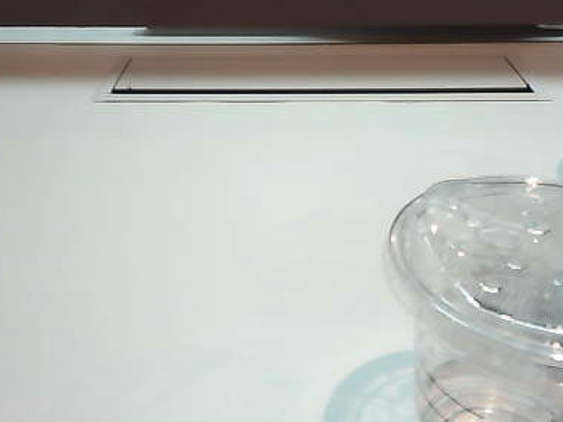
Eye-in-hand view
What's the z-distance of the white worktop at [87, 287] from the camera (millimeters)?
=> Roughly 371 mm
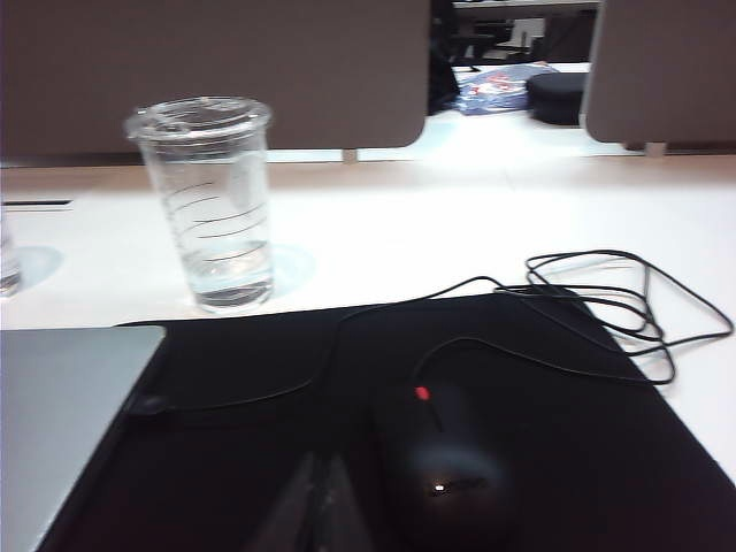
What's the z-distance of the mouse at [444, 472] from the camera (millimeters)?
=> Roughly 232 mm
